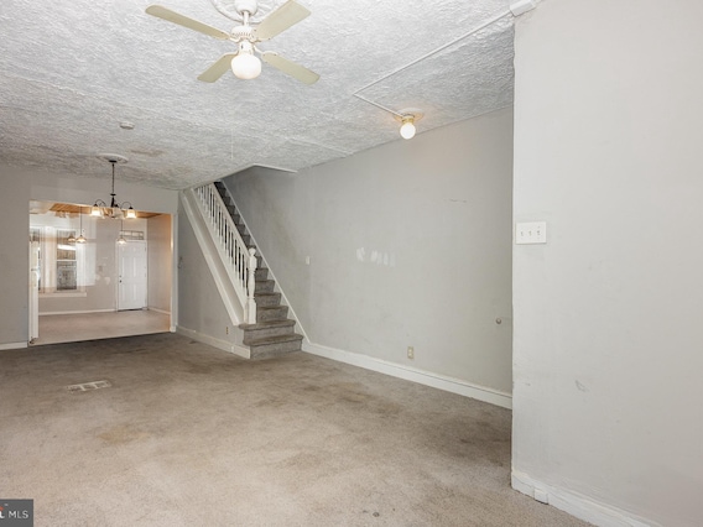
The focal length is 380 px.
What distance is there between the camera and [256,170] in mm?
6822

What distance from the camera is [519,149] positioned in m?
2.17

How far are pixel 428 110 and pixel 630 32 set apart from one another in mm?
1831

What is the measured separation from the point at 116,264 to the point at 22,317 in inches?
213

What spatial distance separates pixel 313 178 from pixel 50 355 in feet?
14.5

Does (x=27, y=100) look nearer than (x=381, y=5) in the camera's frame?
No

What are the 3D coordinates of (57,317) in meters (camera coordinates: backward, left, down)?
(-9.50, 7.40, 1.35)

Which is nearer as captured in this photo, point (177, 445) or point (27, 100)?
point (177, 445)

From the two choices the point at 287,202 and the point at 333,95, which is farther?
the point at 287,202

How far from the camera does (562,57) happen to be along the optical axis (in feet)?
6.61

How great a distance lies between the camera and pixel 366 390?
12.8 ft

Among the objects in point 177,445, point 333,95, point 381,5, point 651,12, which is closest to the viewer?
point 651,12

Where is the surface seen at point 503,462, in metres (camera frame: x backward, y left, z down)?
(-2.49, -0.97, 1.28)

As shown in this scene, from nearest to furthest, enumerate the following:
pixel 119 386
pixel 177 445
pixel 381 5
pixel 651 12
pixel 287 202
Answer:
pixel 651 12, pixel 381 5, pixel 177 445, pixel 119 386, pixel 287 202

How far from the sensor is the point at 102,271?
34.7ft

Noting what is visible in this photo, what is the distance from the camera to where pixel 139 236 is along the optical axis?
1123 cm

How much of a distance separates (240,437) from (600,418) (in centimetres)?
227

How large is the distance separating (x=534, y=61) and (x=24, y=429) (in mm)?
4248

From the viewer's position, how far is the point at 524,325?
2.16m

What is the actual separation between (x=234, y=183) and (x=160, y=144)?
3.09 m

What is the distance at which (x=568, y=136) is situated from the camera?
2.00 m

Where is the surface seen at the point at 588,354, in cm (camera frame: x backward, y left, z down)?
(-193, -118, 45)

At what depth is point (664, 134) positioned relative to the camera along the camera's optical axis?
1.73 meters
